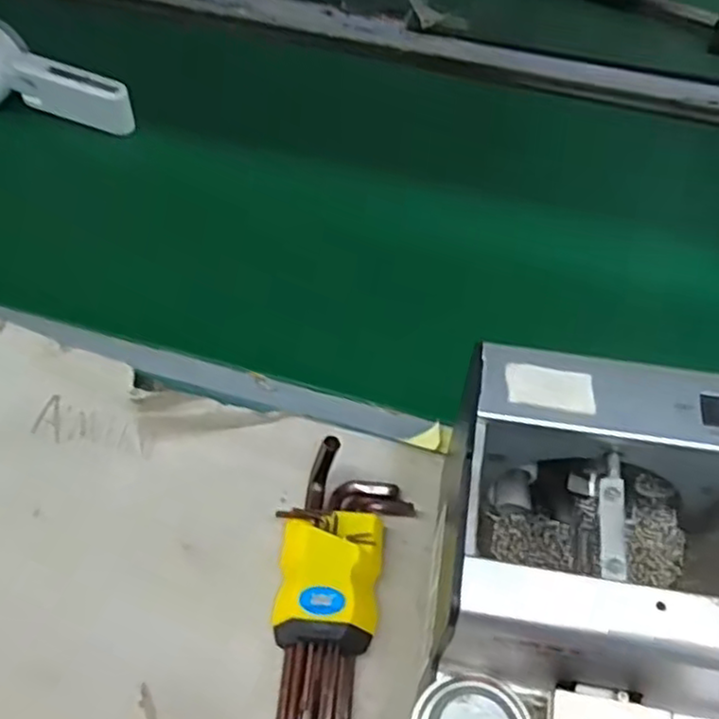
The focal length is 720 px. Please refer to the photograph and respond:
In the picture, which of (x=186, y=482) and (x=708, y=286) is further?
(x=708, y=286)

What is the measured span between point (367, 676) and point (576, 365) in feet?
0.635

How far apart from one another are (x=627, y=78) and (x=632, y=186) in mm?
105

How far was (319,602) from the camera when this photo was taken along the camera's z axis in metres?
0.365

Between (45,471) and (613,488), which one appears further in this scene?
(45,471)

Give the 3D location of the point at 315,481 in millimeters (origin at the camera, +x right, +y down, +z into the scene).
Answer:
(-26, 73, 425)

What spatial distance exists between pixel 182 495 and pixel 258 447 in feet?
0.183

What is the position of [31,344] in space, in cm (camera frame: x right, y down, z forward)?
(-21.2, -0.9, 46.6)

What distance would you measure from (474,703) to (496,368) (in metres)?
0.131

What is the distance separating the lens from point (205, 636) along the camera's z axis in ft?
1.267

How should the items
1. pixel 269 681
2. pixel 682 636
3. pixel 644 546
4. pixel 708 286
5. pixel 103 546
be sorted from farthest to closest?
1. pixel 708 286
2. pixel 103 546
3. pixel 269 681
4. pixel 644 546
5. pixel 682 636

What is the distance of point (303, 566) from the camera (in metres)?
0.379

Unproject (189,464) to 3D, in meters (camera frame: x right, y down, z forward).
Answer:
(-0.106, 0.066, 0.444)

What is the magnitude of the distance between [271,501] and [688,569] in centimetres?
22.8

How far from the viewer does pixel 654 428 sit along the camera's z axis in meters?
0.289

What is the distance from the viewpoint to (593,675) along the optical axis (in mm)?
291

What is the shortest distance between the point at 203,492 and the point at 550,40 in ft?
1.971

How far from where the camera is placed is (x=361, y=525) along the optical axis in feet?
1.320

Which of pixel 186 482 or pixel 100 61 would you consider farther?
pixel 100 61

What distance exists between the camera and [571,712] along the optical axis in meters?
0.262

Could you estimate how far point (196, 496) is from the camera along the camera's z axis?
0.436 m

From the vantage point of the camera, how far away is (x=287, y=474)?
1.421 ft

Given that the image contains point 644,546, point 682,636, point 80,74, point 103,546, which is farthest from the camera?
point 80,74
